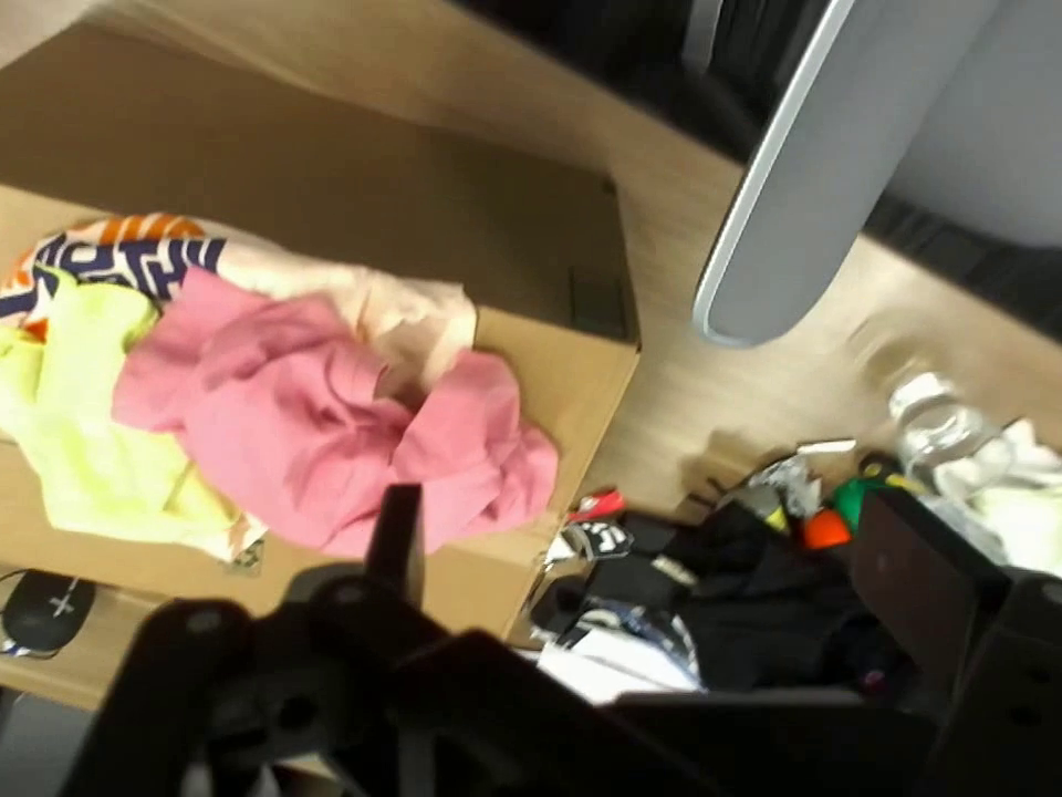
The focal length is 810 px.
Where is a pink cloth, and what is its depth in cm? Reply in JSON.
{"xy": [248, 378], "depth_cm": 42.8}
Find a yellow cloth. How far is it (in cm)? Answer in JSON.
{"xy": [125, 488], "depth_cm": 51.1}
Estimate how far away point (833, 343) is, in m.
0.81
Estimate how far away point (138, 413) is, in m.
0.45
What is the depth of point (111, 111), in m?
0.56
